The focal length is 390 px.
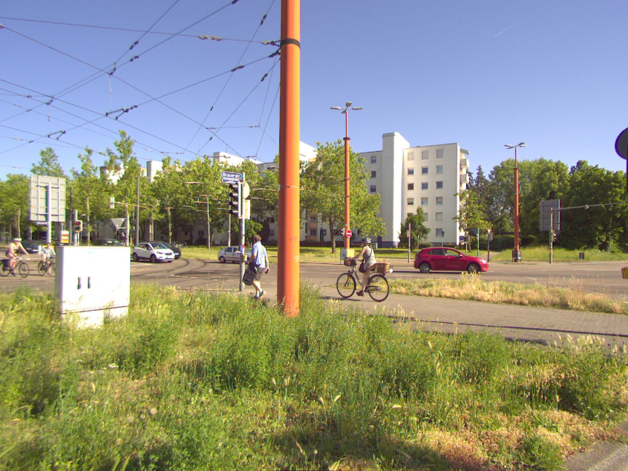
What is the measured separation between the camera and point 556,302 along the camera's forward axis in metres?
9.90

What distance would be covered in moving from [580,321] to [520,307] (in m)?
1.61

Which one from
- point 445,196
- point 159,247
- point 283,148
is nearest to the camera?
point 283,148

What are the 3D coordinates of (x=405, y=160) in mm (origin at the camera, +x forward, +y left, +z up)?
(73849, -17369, 13761)

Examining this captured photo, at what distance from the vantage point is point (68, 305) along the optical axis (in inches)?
254

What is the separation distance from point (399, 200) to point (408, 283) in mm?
62165

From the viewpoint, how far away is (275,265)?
7.70 m

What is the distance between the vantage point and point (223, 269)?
2275 centimetres

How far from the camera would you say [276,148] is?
7.62 metres

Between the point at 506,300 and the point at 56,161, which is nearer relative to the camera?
the point at 506,300

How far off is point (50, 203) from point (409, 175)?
58981 mm

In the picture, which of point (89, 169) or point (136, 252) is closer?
point (136, 252)

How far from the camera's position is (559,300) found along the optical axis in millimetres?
10101

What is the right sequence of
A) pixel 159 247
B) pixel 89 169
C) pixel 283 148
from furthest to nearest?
pixel 89 169 > pixel 159 247 > pixel 283 148

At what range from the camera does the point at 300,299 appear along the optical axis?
24.9 ft

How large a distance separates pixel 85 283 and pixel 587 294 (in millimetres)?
11385

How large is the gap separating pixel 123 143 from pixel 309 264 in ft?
98.7

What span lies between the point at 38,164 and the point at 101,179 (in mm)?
18148

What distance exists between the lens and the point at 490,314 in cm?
823

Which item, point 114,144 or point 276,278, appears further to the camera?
point 114,144

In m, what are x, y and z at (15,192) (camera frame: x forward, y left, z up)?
(61.79, 48.14, 6.61)

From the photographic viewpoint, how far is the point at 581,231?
58.0 metres

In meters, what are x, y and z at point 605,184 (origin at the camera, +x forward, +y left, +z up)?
(56.89, -42.46, 7.13)
